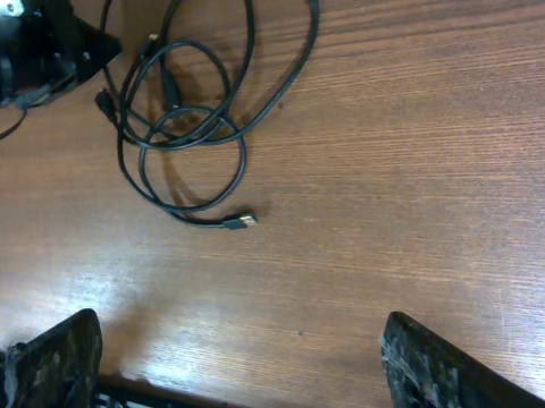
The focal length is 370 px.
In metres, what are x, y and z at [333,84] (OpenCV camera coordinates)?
(0.048, -0.097, 0.302)

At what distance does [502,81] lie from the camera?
263 millimetres

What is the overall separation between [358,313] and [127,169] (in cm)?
26.6

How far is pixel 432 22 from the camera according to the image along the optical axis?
0.902ft

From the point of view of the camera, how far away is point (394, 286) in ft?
0.969

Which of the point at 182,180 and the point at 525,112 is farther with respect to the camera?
the point at 182,180

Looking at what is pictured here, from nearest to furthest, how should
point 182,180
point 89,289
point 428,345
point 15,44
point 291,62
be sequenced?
point 428,345
point 15,44
point 291,62
point 182,180
point 89,289

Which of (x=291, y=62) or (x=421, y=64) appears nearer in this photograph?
(x=421, y=64)

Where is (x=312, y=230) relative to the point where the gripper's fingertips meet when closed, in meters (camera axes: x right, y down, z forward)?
(0.041, -0.012, 0.220)

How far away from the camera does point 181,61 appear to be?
0.350 m

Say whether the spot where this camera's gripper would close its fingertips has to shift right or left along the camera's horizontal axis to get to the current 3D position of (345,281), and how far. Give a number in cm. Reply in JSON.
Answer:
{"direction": "right", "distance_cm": 6.7}

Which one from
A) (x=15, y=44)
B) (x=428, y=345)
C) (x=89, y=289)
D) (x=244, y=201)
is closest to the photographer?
(x=428, y=345)

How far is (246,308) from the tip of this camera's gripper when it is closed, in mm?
255

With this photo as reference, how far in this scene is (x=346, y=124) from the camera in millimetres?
300

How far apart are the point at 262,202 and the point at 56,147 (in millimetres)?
270

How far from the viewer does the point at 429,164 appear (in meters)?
0.282

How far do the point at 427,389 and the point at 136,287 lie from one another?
1.180 ft

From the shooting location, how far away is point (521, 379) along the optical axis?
27.1 centimetres

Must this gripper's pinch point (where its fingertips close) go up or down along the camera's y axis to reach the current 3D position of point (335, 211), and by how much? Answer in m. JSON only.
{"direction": "up", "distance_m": 0.028}

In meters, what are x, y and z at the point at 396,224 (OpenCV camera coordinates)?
(0.095, 0.016, 0.292)

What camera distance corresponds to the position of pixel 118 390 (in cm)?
39.7

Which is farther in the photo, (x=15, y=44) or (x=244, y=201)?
(x=244, y=201)

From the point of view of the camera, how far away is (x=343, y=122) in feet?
0.988

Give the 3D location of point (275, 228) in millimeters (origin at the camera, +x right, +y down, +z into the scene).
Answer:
(2, 21, 326)

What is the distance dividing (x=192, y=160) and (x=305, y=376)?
0.223 meters

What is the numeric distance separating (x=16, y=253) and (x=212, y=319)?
29.7 cm

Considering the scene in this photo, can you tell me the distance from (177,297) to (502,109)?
317 millimetres
